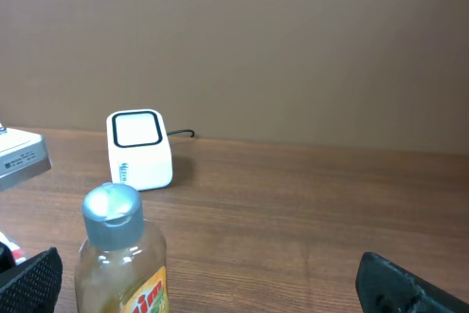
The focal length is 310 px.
To reach the yellow bottle, the hand has to go left.
Depth-wise, along the approach, the yellow bottle lies in front of the fingers by 0.05 metres.
In my own camera frame, to point at the yellow bottle I have to go down.
